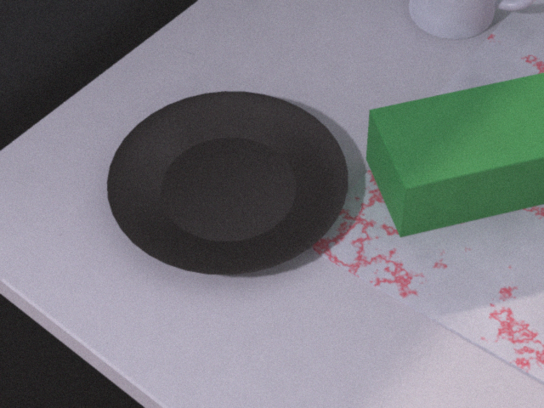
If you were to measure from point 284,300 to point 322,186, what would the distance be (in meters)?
0.106

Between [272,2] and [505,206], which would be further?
[272,2]

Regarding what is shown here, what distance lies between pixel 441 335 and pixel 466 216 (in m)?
0.107

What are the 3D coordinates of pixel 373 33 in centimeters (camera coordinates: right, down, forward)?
(9.3, -15.6, 105.3)

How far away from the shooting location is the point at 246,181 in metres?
0.936

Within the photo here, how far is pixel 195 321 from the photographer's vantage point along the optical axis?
858 mm

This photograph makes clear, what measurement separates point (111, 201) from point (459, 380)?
11.90 inches

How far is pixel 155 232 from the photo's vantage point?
0.894 meters

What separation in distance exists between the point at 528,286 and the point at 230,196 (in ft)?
0.798

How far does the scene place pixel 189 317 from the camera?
0.860 metres

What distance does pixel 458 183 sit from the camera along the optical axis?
86.8 centimetres

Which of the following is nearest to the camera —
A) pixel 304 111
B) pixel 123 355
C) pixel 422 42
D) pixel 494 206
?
pixel 123 355

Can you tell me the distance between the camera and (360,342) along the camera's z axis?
33.21 inches

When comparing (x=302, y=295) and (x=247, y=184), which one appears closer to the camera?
(x=302, y=295)

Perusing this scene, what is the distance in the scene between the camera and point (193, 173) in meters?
0.942

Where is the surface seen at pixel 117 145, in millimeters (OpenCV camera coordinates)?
(-130, -49, 971)

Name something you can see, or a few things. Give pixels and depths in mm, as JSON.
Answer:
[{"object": "plate", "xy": [227, 183], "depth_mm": 935}]

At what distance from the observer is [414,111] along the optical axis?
904 millimetres
